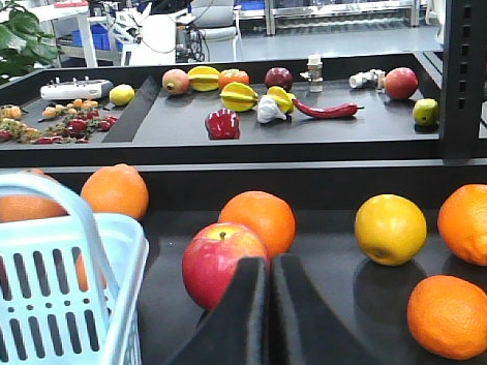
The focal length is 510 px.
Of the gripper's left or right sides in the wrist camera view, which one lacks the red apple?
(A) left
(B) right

B

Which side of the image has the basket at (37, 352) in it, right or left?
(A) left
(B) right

A

